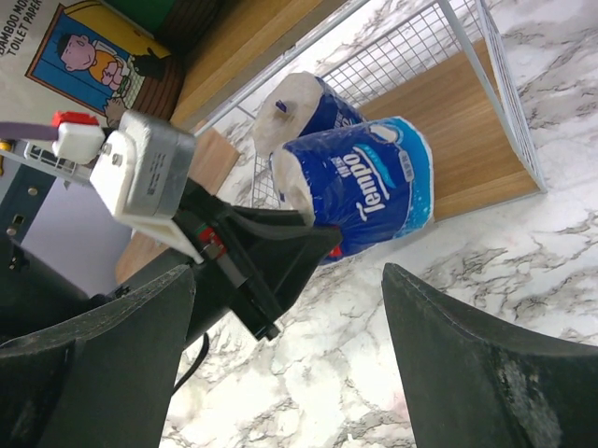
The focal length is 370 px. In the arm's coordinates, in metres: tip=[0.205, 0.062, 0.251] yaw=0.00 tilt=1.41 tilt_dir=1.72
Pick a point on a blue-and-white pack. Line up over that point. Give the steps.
Blue-and-white pack: at (366, 175)
Going straight down, the gripper lands at: (490, 344)
Error right in the image ≈ -0.018 m
Error up in the image ≈ 0.109 m
Image right, in the arm's axes = (cos(yaw), sin(yaw)) = (cos(0.00), sin(0.00)) = (1.000, 0.000)
Image up, in the arm's axes = (-sin(yaw), cos(yaw)) = (0.000, 1.000)
Move = error right × image right + error up × image up = -0.018 × (1.000, 0.000) + 0.109 × (0.000, 1.000) = (-0.018, 0.109) m
Target = tip + move = (0.205, 0.062) + (-0.018, 0.109) = (0.187, 0.171) m
Length of the move = √((-0.018)² + 0.109²) = 0.110 m
Lined up to begin with (within 0.02 m)? 0.110 ≥ 0.02, so no
